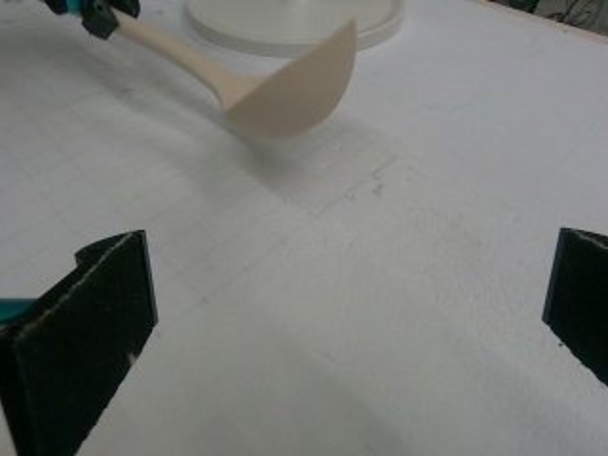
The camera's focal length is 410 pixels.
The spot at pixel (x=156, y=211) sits 0.217 m from the camera.
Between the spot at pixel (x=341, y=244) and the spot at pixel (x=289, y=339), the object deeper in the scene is the spot at pixel (x=341, y=244).
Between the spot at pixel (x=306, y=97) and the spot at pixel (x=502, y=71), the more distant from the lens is the spot at pixel (x=502, y=71).
